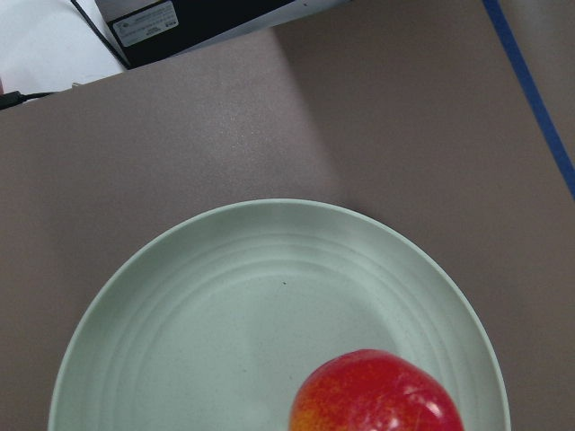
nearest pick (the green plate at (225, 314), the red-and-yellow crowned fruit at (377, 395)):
red-and-yellow crowned fruit
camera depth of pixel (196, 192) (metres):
0.262
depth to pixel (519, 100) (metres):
0.287
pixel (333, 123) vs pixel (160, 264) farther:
pixel (333, 123)
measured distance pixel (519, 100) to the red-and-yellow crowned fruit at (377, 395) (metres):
0.230
